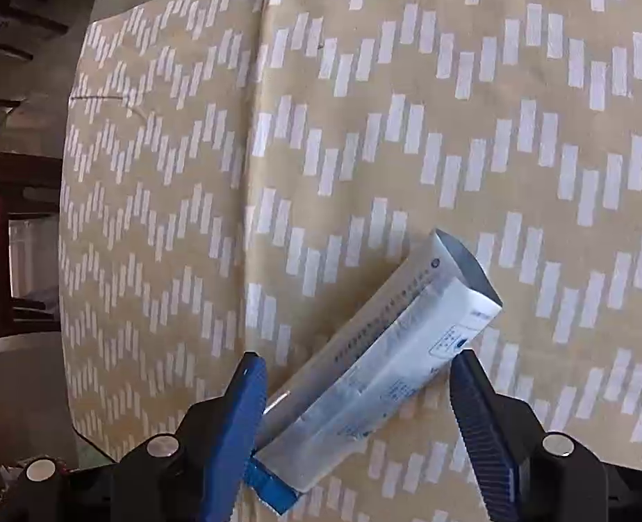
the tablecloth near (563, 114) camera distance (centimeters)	11.6
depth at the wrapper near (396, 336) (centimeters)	11.9
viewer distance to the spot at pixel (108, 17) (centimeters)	23.4
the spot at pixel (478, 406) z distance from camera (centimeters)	9.4
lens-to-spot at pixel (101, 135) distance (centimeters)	23.1
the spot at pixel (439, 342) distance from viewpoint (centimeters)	11.6
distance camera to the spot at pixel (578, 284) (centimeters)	11.7
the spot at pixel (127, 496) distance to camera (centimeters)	6.3
